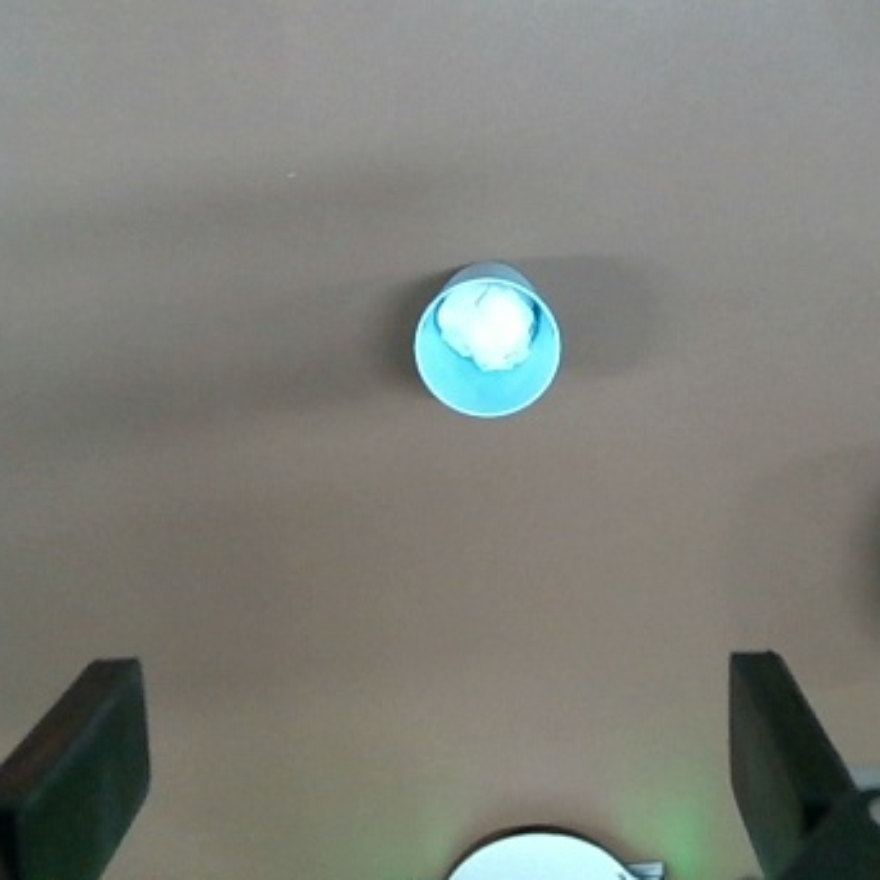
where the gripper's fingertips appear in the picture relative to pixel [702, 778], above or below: above
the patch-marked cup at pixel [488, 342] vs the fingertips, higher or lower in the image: higher
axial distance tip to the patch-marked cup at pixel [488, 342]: 40.8 cm
